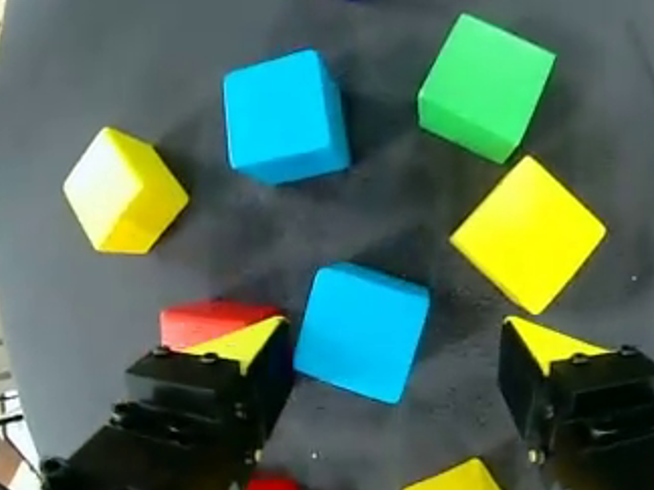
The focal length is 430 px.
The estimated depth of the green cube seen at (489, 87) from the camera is 9.9 centimeters.
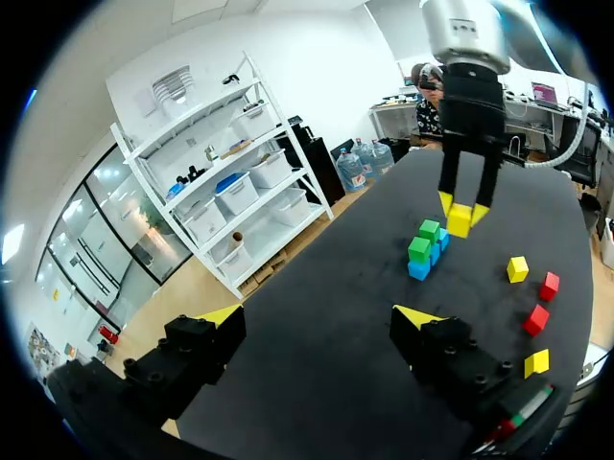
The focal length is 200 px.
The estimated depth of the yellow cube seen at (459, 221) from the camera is 20.6 centimeters.
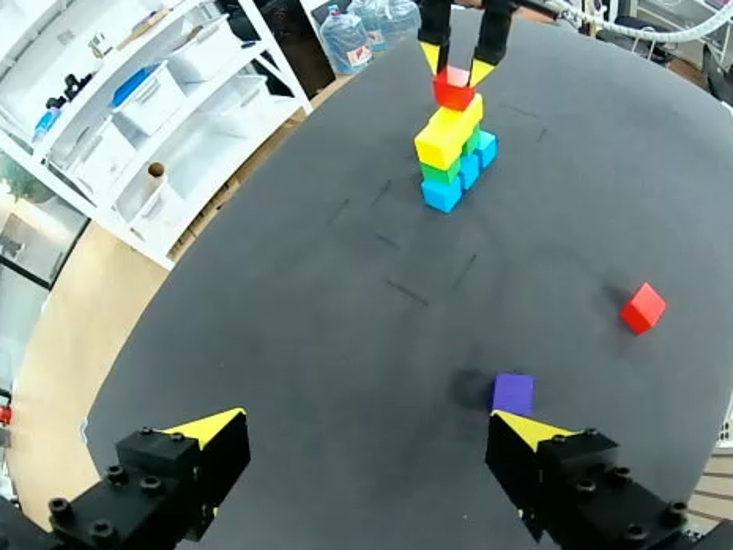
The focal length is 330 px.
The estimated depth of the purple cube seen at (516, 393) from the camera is 21.8 centimeters.
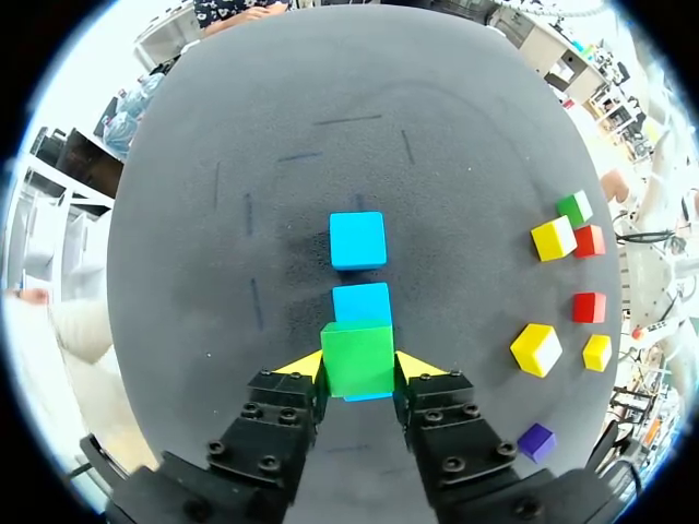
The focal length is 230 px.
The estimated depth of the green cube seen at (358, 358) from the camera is 9.2 centimeters.
